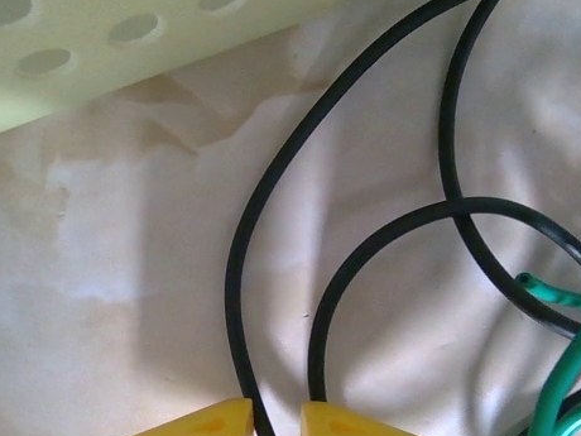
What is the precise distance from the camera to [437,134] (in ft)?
0.357

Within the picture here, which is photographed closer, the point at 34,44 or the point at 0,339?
the point at 34,44

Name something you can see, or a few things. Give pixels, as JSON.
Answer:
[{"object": "black cable", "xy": [238, 254]}]

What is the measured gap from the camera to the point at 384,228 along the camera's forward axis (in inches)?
4.03

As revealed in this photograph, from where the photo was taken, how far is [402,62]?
0.110m

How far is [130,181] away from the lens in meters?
0.100

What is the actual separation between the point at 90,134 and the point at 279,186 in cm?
4.0

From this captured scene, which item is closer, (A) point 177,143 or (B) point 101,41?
(B) point 101,41

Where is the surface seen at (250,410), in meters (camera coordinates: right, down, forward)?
(-0.007, 0.033, 0.084)

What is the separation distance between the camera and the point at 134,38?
80 millimetres

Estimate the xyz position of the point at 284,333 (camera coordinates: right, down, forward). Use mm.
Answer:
(-1, 23, 99)

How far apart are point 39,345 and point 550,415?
3.67 inches

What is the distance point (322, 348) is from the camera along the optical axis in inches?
3.85

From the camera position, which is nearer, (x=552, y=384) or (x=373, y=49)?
(x=552, y=384)

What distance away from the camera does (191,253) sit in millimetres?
99

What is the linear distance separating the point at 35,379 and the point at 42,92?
0.054 meters

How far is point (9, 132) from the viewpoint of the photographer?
9.8 centimetres
